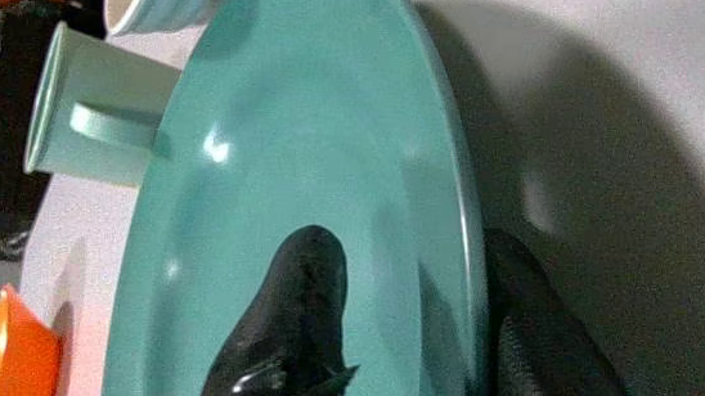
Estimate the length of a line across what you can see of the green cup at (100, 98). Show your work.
True span ≈ 7.3 cm
Edge pixels: (73, 175), (118, 49)
Span in pixels = sqrt((118 - 73)^2 + (175 - 49)^2) = 134 px
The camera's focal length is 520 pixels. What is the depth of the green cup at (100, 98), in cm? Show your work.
Depth = focal length * true span / span in pixels = 520 * 7.3 / 134 = 28.3 cm
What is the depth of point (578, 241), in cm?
10.2
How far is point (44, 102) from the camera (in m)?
0.265
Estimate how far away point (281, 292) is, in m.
0.076
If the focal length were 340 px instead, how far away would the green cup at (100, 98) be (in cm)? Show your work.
Depth = focal length * true span / span in pixels = 340 * 7.3 / 134 = 18.5 cm
